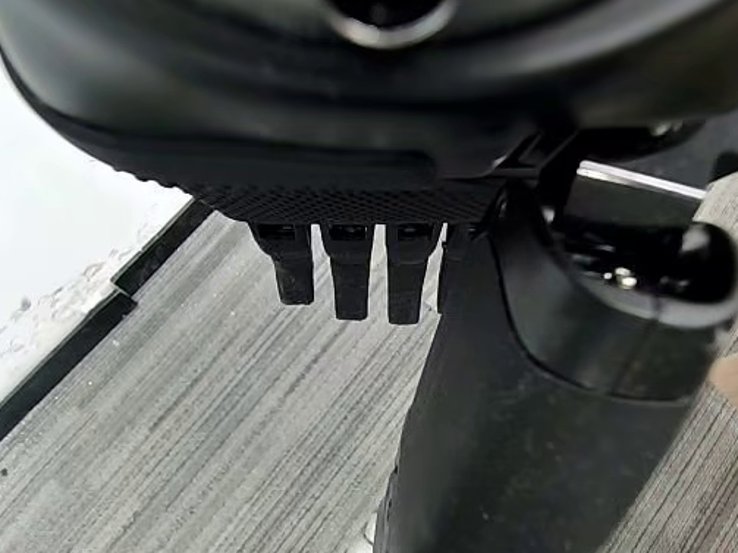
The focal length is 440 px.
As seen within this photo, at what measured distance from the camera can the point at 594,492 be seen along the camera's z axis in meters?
0.063

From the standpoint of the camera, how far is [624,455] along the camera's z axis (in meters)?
0.059

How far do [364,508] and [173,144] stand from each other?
0.628 metres

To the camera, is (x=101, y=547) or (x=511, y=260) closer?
(x=511, y=260)

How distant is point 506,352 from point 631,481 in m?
0.027

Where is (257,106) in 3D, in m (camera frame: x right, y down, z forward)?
(-0.013, -0.020, 0.053)

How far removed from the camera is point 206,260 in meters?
0.767

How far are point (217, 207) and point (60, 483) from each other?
77.2 centimetres

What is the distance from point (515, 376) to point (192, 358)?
716mm

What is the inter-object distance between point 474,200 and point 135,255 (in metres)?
0.796

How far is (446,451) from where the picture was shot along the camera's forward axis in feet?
0.236

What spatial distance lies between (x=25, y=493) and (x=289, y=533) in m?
0.402

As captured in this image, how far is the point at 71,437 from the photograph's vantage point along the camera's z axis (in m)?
0.669

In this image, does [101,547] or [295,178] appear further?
[101,547]

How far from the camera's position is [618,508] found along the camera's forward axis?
6.5cm

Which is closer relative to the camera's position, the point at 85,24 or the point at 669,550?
the point at 85,24

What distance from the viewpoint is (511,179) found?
0.215 ft

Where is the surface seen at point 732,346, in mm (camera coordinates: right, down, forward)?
(514, 100, 619)

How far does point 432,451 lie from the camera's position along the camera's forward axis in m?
0.076

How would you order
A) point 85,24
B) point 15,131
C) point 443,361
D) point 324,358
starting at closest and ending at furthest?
point 85,24 → point 443,361 → point 15,131 → point 324,358

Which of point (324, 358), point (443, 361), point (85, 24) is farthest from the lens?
point (324, 358)

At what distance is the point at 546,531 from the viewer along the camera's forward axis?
69mm

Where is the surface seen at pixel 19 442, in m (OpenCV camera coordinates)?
(-0.533, 0.253, 0.674)
